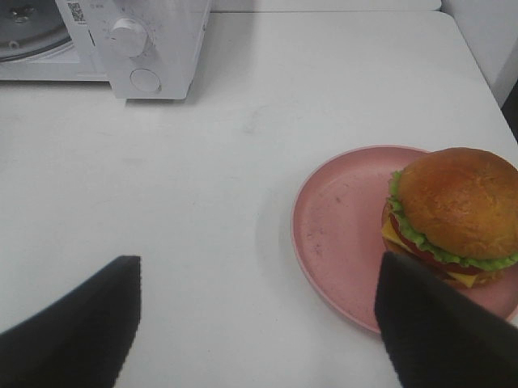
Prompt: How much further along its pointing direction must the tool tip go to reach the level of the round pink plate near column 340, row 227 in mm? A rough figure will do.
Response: 252

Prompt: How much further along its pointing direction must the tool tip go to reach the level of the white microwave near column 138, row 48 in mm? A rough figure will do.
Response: 368

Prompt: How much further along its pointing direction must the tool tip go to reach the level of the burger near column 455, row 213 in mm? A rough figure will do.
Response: 171

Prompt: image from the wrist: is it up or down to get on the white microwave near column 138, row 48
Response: up

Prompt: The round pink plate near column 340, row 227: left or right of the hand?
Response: right

